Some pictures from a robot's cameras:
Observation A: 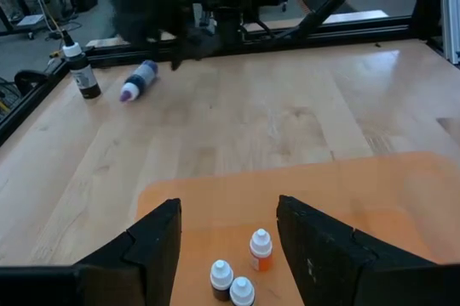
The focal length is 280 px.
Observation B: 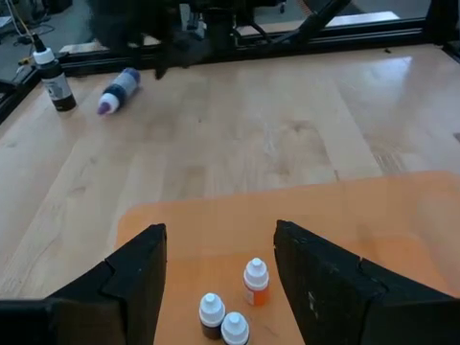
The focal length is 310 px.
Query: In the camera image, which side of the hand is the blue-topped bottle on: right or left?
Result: left
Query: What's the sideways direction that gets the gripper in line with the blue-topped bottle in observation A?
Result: left
